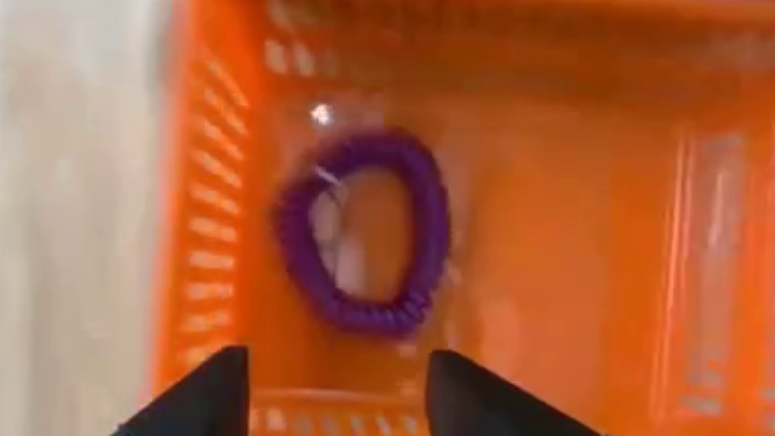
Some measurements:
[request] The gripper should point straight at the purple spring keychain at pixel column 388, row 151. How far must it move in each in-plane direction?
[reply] 1.7 centimetres right, 2.4 centimetres up.
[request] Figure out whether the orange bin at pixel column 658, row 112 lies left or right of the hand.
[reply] Right.
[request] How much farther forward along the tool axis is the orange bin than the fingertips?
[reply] 9.9 centimetres.
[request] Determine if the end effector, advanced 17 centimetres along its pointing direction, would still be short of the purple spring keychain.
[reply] No.
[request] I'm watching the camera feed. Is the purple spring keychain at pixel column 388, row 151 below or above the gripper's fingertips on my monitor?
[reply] Above.
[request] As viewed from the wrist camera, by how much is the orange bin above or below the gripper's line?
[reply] 3.3 centimetres up.
